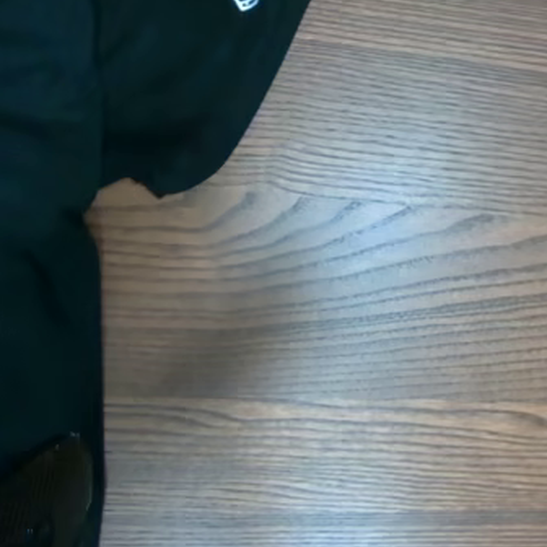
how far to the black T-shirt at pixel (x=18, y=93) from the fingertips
25.7 cm

